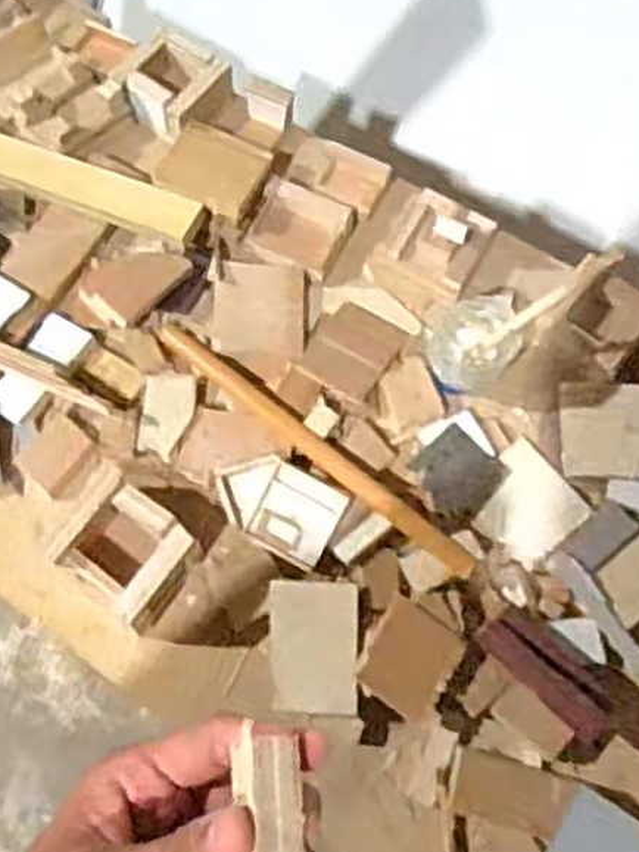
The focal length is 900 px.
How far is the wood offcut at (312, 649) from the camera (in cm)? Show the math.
Edge pixels: (311, 581), (311, 717)
True size ≈ 10.3 cm
Size in pixels = 717 - 581 = 136 px
Depth = focal length × true size / size in pixels = 900 × 10.3 / 136 = 68.2 cm
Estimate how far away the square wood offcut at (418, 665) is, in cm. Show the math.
Edge pixels: (429, 610), (371, 697)
True size ≈ 7.8 cm
Size in pixels = √((429 - 371)² + (697 - 610)²) = 105 px
Depth = focal length × true size / size in pixels = 900 × 7.8 / 105 = 66.9 cm
